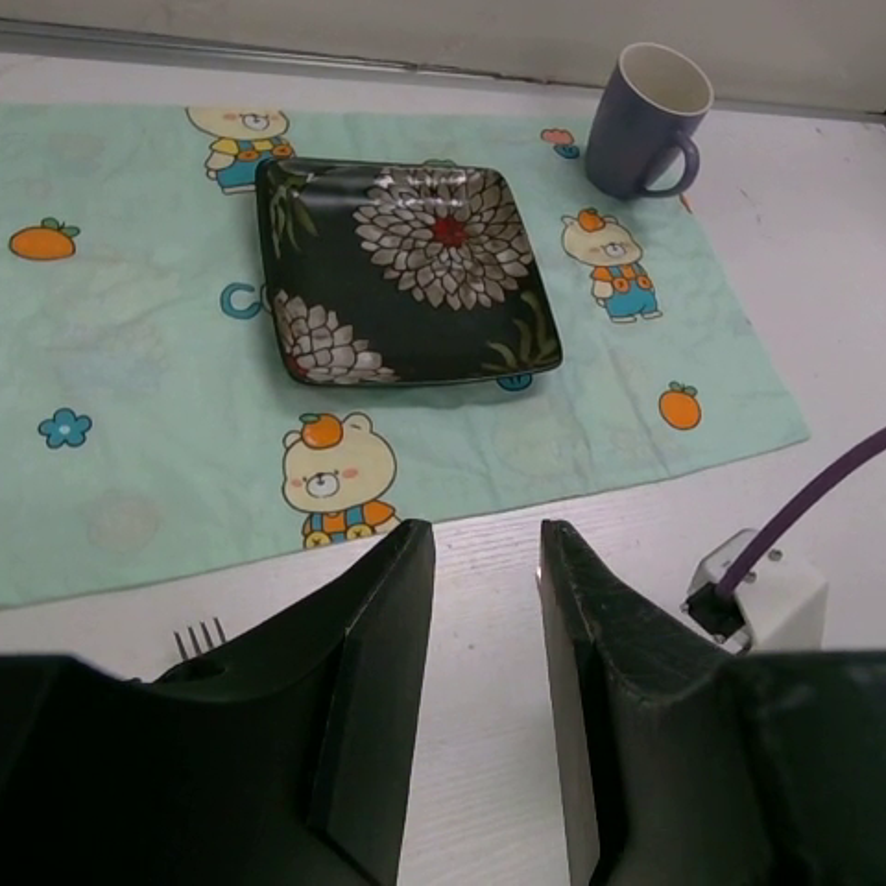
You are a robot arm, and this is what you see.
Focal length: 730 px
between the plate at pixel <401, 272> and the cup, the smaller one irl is the cup.
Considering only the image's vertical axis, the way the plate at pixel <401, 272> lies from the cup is down.
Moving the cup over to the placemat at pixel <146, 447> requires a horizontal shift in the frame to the left.
